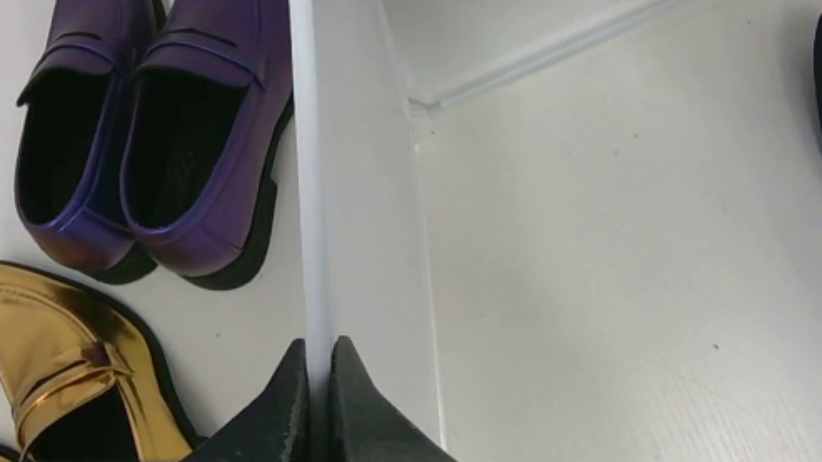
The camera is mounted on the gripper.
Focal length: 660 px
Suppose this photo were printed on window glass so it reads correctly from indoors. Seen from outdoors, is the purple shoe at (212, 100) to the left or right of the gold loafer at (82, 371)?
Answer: Left.
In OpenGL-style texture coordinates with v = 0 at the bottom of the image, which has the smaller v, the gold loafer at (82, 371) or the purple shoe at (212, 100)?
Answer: The gold loafer.
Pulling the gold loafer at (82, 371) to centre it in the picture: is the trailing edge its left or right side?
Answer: Left.
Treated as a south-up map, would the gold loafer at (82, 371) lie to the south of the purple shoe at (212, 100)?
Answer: No.
